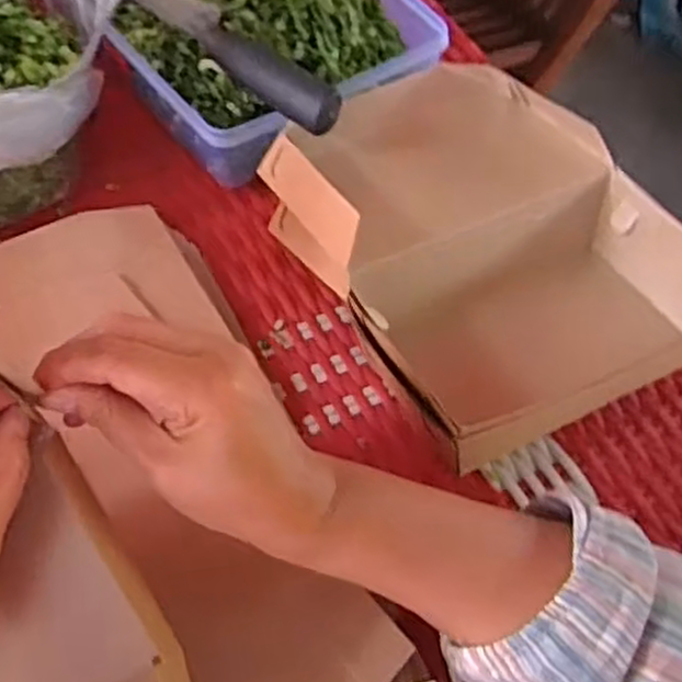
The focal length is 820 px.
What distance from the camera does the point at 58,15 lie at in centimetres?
55.8

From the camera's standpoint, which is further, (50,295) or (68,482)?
(50,295)

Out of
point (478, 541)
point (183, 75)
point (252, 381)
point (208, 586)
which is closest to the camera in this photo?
point (252, 381)

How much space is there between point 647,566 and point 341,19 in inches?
15.14

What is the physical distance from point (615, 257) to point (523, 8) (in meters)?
0.830

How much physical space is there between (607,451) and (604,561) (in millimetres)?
134

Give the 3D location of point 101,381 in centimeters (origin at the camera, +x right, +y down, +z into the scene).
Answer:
(-8.9, 1.5, 30.2)

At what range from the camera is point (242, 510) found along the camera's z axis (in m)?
0.321

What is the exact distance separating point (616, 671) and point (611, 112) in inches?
68.88

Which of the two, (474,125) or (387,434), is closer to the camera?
(387,434)

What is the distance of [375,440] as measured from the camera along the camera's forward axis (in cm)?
45.7

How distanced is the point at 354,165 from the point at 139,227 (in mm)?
136

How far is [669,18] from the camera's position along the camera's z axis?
175.0 centimetres

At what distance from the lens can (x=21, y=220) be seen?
51.5 centimetres

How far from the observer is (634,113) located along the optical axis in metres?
1.846

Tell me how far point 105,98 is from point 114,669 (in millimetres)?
371

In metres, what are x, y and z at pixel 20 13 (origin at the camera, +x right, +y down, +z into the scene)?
(-0.200, -0.202, 0.524)

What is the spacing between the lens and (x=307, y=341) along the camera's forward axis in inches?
19.36

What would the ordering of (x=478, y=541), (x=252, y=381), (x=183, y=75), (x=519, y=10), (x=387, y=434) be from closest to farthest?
1. (x=252, y=381)
2. (x=478, y=541)
3. (x=387, y=434)
4. (x=183, y=75)
5. (x=519, y=10)

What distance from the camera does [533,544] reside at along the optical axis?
35.2 centimetres

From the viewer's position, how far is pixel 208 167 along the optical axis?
1.790ft

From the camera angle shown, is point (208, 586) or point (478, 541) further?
point (208, 586)

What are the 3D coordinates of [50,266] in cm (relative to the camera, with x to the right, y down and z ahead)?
(-17.3, -4.3, 49.0)
